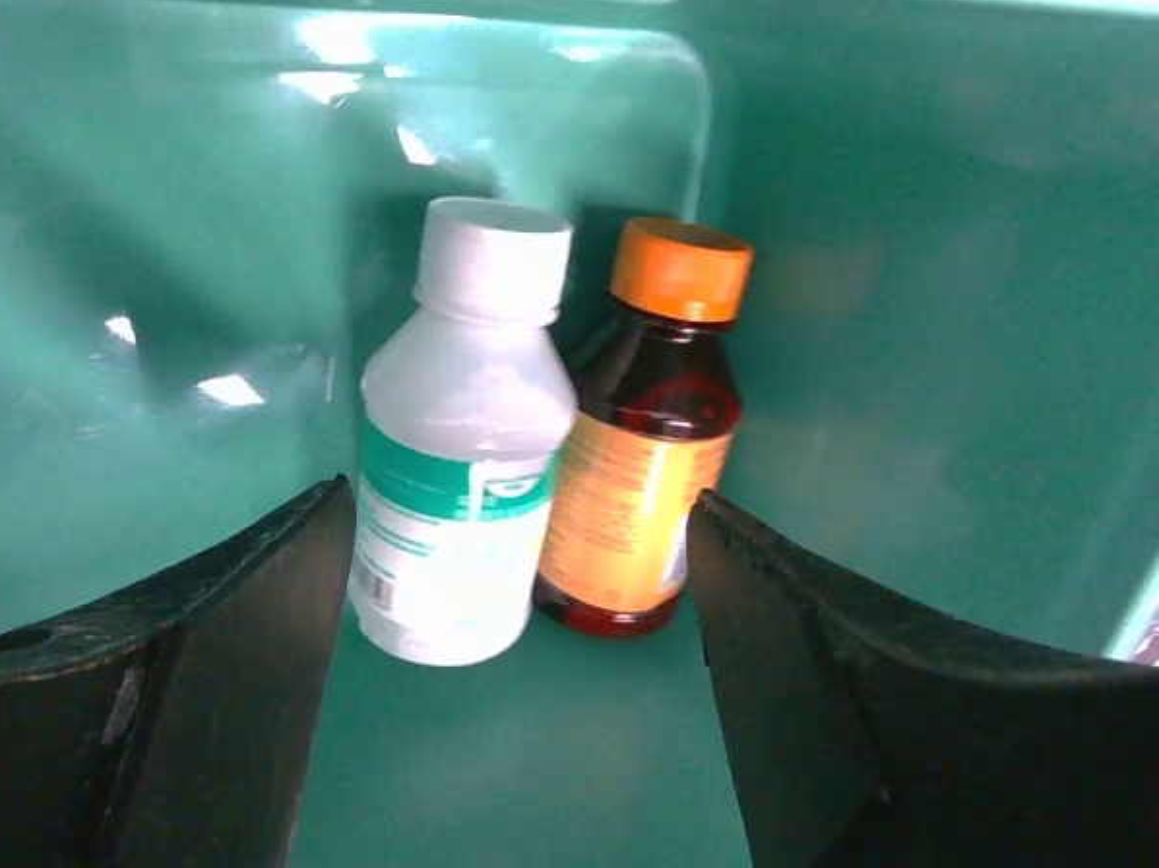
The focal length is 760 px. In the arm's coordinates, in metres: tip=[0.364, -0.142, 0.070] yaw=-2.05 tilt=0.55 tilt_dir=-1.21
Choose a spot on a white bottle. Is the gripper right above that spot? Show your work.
White bottle: at (468, 392)
Spot straight below the gripper: (500, 482)
Offset right in the picture: about -0.004 m
Offset up in the picture: about 0.018 m
Picture right, in the arm's axes = (cos(yaw), sin(yaw)) = (cos(-2.05), sin(-2.05)) = (-0.461, -0.887)
Picture up, in the arm's axes = (-sin(yaw), cos(yaw)) = (0.887, -0.461)
Move = offset right * picture right + offset up * picture up = -0.004 * (-0.461, -0.887) + 0.018 * (0.887, -0.461) = (0.018, -0.005) m
Goal = tip + move = (0.364, -0.142) + (0.018, -0.005) = (0.382, -0.147) m
Length of the move = sqrt(0.018^2 + (-0.005)^2) = 0.019 m
Lined up (within 0.02 m)? 0.019 < 0.02, so yes
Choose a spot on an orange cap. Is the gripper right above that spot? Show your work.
Orange cap: at (683, 272)
Spot straight below the gripper: (500, 482)
Offset right in the picture: about 0.045 m
Offset up in the picture: about 0.037 m
Picture right, in the arm's axes = (cos(yaw), sin(yaw)) = (cos(-2.05), sin(-2.05)) = (-0.461, -0.887)
Picture up, in the arm's axes = (-sin(yaw), cos(yaw)) = (0.887, -0.461)
Move = offset right * picture right + offset up * picture up = 0.045 * (-0.461, -0.887) + 0.037 * (0.887, -0.461) = (0.012, -0.057) m
Goal = tip + move = (0.364, -0.142) + (0.012, -0.057) = (0.376, -0.199) m
Length of the move = sqrt(0.012^2 + (-0.057)^2) = 0.058 m
Lined up (within 0.02 m)? 0.058 >= 0.02, so no
